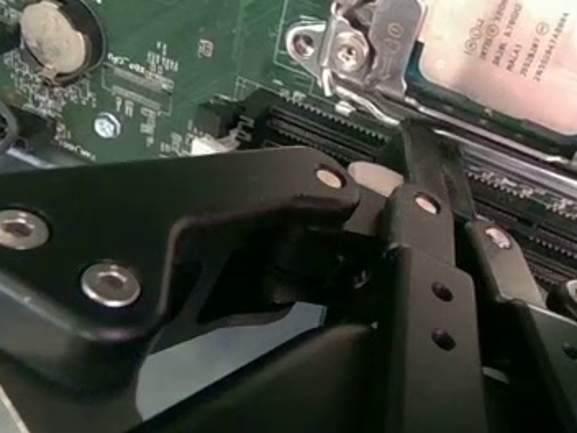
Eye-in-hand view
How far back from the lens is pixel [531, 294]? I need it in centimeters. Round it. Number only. 11
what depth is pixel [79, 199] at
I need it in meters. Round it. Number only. 0.08
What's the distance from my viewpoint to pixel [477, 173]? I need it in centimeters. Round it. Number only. 15
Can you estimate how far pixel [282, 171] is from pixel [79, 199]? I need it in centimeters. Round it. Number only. 3
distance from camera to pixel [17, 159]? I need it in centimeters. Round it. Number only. 21
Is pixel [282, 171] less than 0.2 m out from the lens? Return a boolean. True
